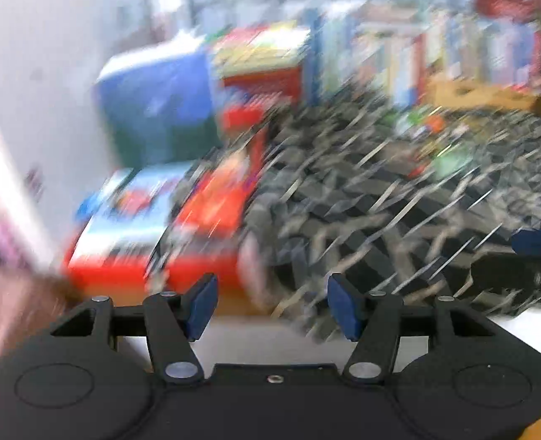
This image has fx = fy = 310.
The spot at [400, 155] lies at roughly 60 cm from the camera.
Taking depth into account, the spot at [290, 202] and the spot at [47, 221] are 36 cm apart.
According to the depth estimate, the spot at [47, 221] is 36 cm from the camera.
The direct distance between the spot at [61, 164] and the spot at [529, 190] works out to 85 cm.
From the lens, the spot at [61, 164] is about 39 cm away.
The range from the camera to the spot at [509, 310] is 40 cm.
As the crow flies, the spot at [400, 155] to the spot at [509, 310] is 38 cm.
